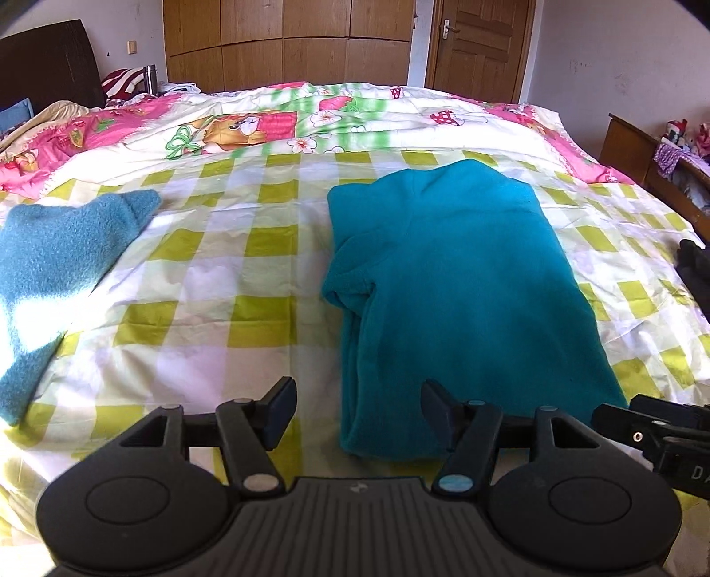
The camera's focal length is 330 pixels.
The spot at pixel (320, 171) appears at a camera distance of 45 cm.
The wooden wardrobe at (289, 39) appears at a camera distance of 156 cm.
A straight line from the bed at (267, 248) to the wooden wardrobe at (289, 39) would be 209 cm long.
